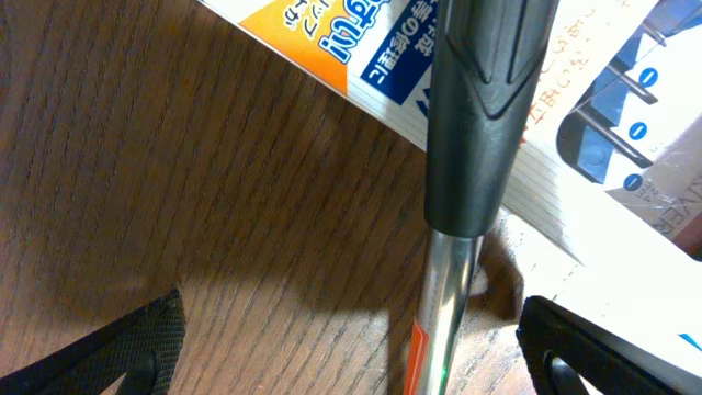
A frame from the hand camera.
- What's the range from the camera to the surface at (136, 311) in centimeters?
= 8.1
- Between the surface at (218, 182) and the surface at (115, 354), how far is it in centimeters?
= 4.3
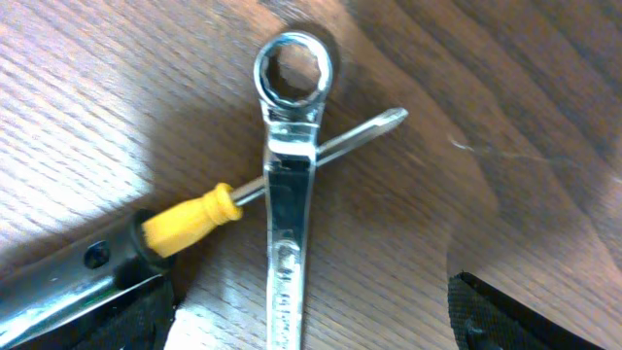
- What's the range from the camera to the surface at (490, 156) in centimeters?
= 9.5
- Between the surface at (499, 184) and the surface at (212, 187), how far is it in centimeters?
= 8.8
